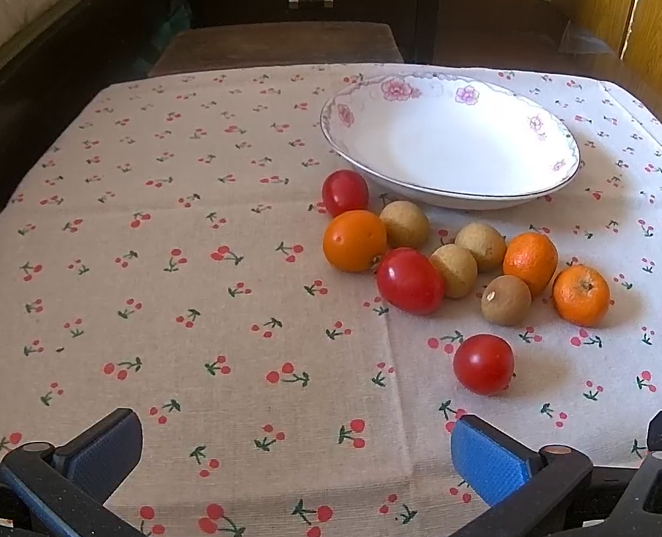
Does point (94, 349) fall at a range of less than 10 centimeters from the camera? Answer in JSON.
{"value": false}
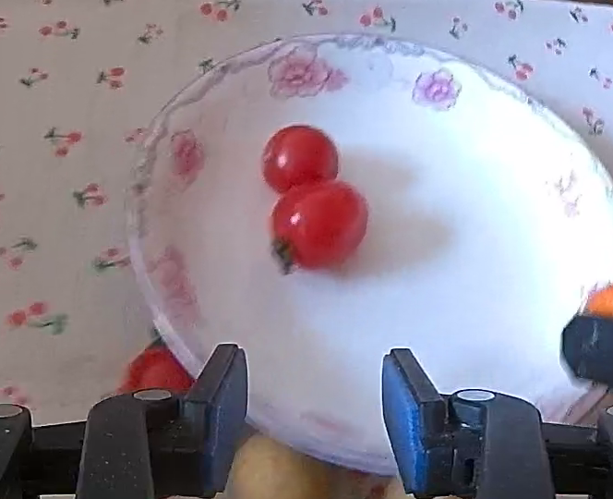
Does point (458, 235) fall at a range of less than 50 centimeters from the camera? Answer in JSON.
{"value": true}
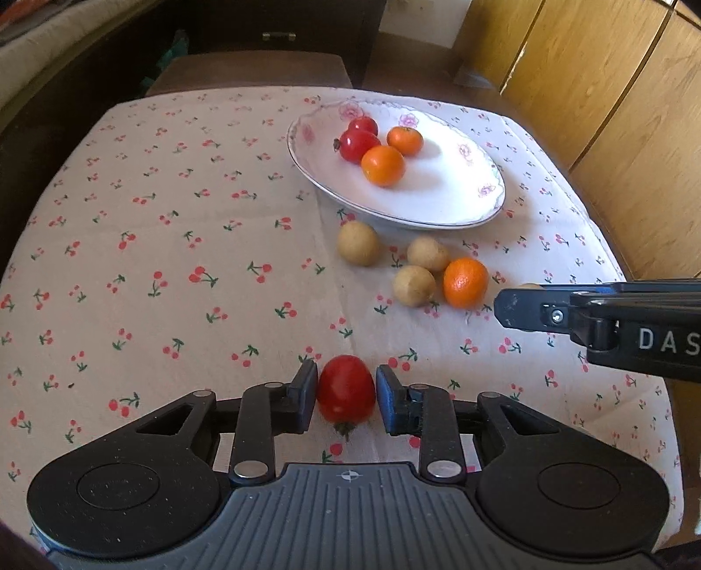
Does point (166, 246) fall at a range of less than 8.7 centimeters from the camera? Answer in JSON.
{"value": false}
